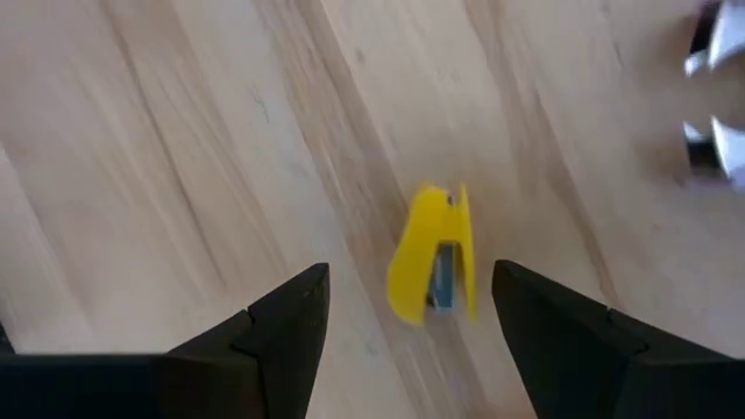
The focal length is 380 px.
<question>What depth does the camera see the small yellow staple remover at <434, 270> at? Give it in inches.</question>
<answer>4.0 in</answer>
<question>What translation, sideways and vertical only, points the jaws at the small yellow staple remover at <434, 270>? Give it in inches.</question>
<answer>right by 0.2 in, then up by 0.2 in</answer>
